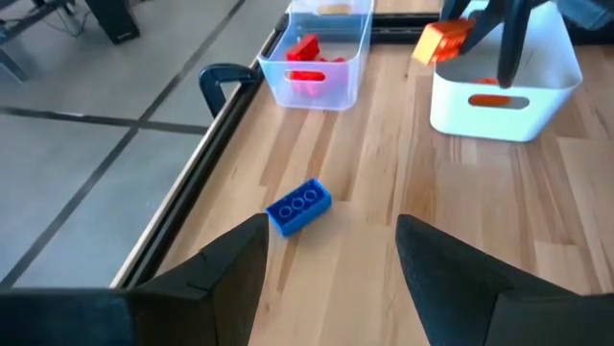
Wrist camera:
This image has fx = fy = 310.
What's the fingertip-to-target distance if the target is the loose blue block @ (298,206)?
22.8 centimetres
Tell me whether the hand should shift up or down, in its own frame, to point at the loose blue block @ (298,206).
down
